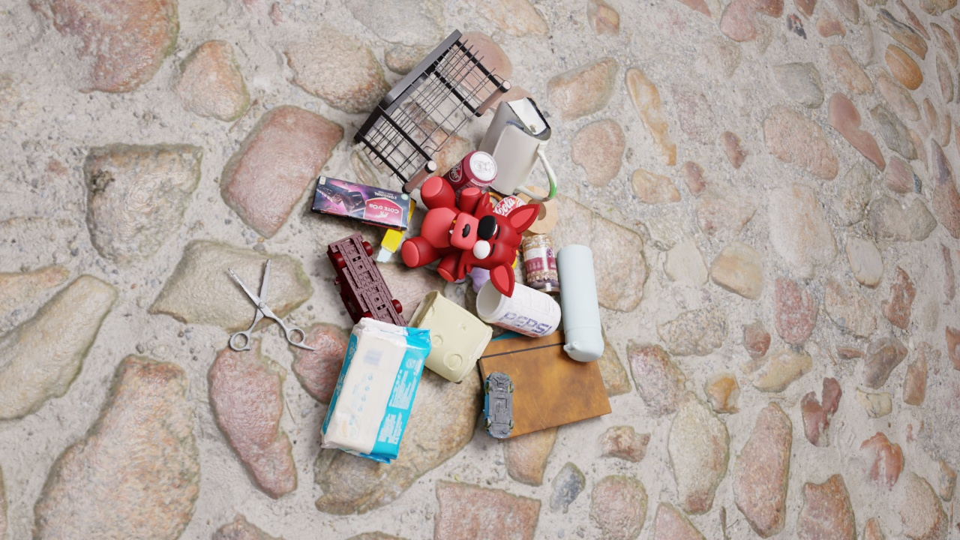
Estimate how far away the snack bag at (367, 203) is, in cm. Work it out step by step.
Edge pixels: (314, 193), (408, 213)
True size ≈ 15.4 cm
Size in the image = √((408 - 314)² + (213 - 193)²) = 96 px
Focal length ≈ 690 px
Distance from the camera = focal length · true size / size in the image = 690 · 15.4 / 96 = 110.7 cm
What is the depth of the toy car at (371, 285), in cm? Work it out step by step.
Edge pixels: (355, 232), (403, 326)
True size ≈ 16.3 cm
Size in the image = √((403 - 355)² + (326 - 232)²) = 106 px
Distance from the camera = focal length · true size / size in the image = 690 · 16.3 / 106 = 106.1 cm
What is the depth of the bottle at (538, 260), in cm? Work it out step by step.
Edge pixels: (536, 234), (544, 292)
True size ≈ 10.5 cm
Size in the image = √((544 - 536)² + (292 - 234)²) = 59 px
Distance from the camera = focal length · true size / size in the image = 690 · 10.5 / 59 = 122.8 cm
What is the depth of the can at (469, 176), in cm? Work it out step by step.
Edge pixels: (455, 195), (495, 160)
True size ≈ 9.1 cm
Size in the image = √((495 - 455)² + (195 - 160)²) = 53 px
Distance from the camera = focal length · true size / size in the image = 690 · 9.1 / 53 = 118.5 cm
